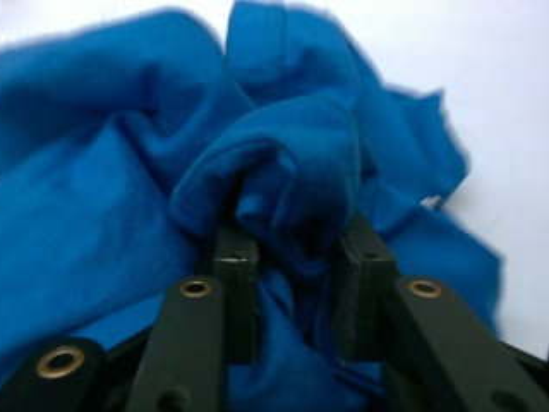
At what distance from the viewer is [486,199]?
0.164 metres

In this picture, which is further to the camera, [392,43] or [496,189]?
[392,43]

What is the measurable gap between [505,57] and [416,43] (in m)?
0.052

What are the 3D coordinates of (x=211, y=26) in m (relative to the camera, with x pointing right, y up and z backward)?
(-0.042, 0.121, -0.249)

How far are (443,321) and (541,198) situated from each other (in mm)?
139

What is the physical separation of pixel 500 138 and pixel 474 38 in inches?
3.60

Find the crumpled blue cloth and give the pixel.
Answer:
(151, 172)

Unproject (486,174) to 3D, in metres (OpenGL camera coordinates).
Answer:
(0.096, 0.014, -0.173)

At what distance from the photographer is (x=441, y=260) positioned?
111 millimetres

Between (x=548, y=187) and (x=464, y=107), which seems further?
(x=464, y=107)

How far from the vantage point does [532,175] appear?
17.2 centimetres

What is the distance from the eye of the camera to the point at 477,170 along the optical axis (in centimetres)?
17.4

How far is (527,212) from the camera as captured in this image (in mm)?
161

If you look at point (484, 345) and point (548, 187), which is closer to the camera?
point (484, 345)

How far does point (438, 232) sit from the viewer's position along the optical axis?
118mm

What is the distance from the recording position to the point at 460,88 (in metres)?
0.211

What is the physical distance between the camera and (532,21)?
0.254 m

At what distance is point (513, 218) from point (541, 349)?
5.4cm
